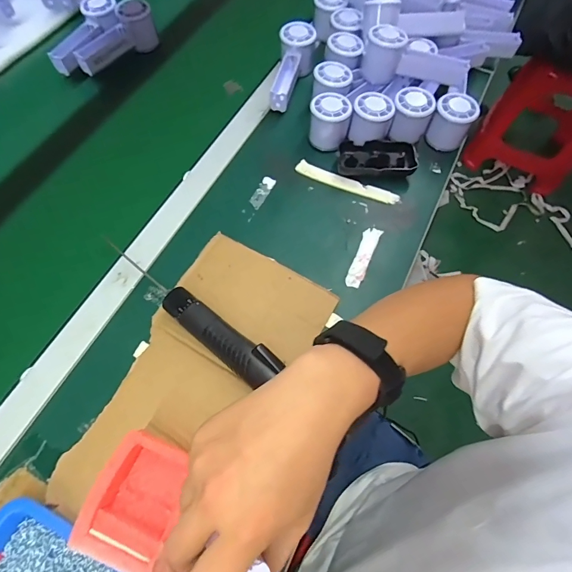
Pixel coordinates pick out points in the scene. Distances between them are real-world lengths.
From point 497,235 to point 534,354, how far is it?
1291mm

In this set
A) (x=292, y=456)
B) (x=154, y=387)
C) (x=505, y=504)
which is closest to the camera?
(x=292, y=456)

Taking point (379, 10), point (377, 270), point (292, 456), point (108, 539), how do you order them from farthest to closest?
point (379, 10)
point (377, 270)
point (108, 539)
point (292, 456)

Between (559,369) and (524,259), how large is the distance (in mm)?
1346

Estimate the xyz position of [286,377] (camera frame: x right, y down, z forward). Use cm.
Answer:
(0.0, 6.3, 24.9)

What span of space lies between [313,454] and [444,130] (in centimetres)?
48.9

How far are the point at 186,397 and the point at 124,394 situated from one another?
0.223ft

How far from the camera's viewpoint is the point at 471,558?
235 millimetres

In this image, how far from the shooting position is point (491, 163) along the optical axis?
1.48 meters

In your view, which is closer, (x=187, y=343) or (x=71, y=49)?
(x=187, y=343)

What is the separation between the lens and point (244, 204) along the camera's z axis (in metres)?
0.50

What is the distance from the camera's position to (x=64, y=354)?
16.46 inches

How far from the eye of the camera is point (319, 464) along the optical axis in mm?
225

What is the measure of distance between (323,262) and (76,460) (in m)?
0.35

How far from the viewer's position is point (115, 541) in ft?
0.98

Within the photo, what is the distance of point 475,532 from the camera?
0.25m

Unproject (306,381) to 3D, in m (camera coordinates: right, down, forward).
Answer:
(0.014, 0.064, 0.246)

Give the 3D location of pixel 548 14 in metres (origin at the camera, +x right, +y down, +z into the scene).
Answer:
(0.714, -0.739, 0.987)

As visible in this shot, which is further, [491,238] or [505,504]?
[491,238]

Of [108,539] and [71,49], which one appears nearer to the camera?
[108,539]

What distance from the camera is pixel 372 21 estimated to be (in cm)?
54.4

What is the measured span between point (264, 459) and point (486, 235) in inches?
57.22

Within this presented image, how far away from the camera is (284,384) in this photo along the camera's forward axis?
245 mm
